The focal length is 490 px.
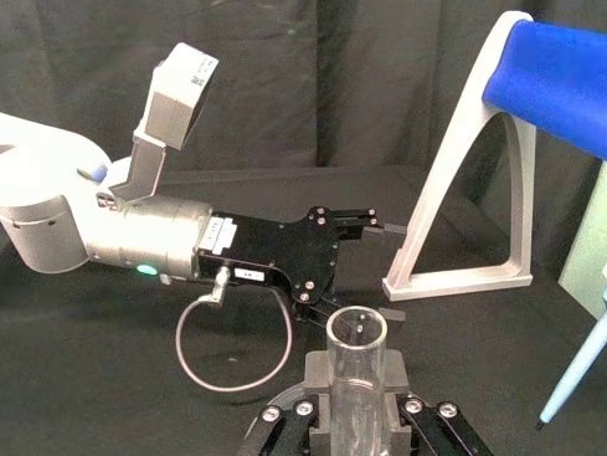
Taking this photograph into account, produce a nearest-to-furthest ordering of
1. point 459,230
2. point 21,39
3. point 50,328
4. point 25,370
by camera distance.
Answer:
point 25,370
point 50,328
point 459,230
point 21,39

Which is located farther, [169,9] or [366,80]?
[366,80]

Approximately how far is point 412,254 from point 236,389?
22.0cm

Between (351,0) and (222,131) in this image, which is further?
(222,131)

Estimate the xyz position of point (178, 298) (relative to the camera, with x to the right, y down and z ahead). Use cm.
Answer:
(-12.3, 6.9, 48.7)

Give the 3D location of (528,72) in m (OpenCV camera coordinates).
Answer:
(0.171, -0.118, 0.361)

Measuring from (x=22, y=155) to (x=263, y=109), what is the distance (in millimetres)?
451

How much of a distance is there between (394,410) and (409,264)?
35.4 centimetres

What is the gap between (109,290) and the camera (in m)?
0.50

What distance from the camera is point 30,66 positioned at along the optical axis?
2.281ft

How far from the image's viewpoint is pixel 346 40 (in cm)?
72.1

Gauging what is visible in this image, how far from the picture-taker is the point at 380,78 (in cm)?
75.5

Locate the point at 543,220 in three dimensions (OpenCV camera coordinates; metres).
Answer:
(0.435, -0.014, 0.873)

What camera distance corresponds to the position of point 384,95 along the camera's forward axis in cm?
77.0

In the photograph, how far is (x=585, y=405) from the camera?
0.39 m

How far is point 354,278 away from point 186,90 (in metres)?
0.33

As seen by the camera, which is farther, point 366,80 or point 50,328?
point 366,80

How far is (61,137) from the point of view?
0.38 metres

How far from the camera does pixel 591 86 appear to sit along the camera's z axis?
0.30 m

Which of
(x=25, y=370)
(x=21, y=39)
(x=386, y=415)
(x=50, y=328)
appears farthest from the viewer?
(x=21, y=39)

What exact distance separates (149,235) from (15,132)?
14.1cm

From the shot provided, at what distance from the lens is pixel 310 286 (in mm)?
333

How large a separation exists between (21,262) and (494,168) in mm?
735
